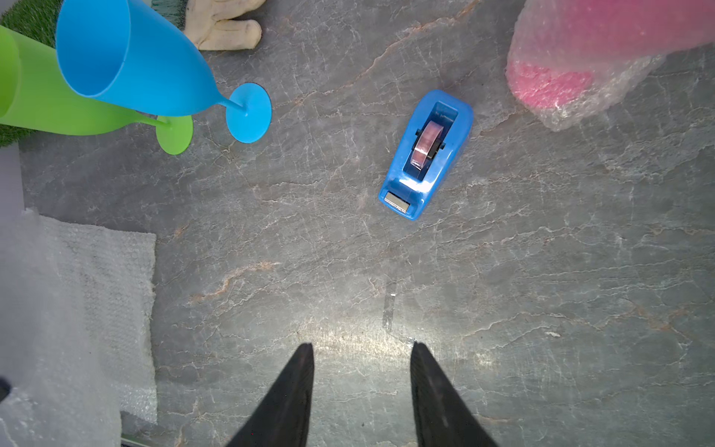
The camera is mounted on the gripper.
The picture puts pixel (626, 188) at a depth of 238mm.
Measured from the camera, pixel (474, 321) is 279mm away.
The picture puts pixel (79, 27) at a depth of 203mm.
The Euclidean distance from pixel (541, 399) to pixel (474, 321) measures 97mm.
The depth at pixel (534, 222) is 259mm.
